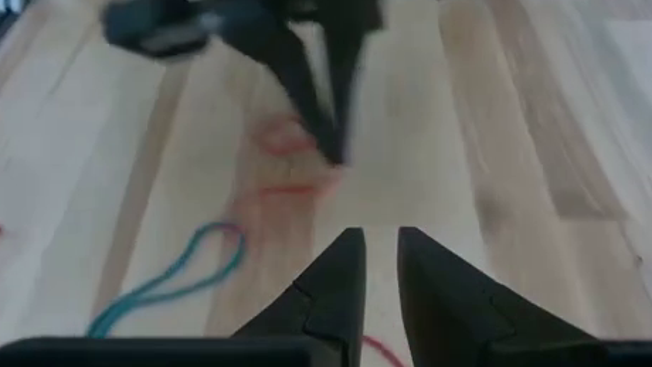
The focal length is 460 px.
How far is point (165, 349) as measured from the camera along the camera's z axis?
3.6 cm

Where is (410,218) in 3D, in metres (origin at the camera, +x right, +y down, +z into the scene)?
(0.045, 0.019, 0.245)

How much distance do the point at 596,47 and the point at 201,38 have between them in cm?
28.3

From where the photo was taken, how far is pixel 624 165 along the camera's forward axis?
0.266m

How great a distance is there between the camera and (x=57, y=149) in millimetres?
274

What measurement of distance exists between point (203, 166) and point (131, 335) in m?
0.097

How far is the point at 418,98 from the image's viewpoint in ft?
0.981

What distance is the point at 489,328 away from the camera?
61mm

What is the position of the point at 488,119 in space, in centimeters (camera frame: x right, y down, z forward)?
(10.3, -4.1, 28.8)

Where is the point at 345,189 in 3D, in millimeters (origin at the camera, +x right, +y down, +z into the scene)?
(11, 3, 257)

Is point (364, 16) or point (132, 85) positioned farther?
point (132, 85)

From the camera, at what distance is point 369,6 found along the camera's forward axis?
203 millimetres

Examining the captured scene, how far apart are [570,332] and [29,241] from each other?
0.840 feet

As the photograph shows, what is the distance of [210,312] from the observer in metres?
0.217

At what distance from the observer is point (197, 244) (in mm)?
238

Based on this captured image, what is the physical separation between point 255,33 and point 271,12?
0.037 feet

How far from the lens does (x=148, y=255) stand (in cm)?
23.4

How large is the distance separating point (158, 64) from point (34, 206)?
0.123 meters

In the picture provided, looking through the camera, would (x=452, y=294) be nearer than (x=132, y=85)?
Yes

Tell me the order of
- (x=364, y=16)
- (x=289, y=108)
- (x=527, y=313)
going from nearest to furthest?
(x=527, y=313)
(x=364, y=16)
(x=289, y=108)

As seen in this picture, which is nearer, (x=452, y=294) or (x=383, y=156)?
(x=452, y=294)

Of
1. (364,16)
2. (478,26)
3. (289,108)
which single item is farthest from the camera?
(478,26)

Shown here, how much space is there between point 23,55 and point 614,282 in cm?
39.6
